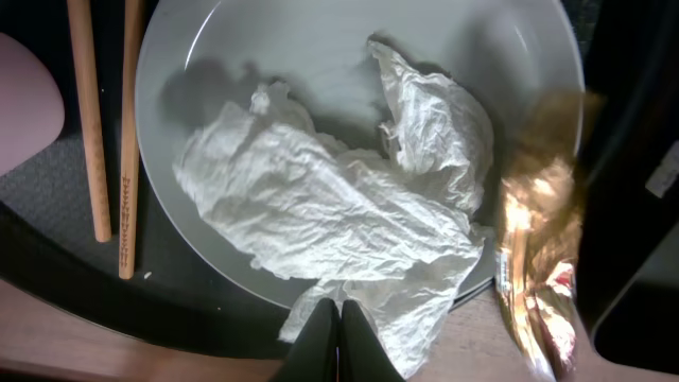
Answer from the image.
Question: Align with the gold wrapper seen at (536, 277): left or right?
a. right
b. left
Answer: a

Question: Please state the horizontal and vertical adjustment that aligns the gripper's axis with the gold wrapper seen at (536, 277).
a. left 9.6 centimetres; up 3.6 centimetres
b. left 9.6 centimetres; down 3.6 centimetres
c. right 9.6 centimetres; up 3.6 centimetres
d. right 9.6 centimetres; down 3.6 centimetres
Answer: d

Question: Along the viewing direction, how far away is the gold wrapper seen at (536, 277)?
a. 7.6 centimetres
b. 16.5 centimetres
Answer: b

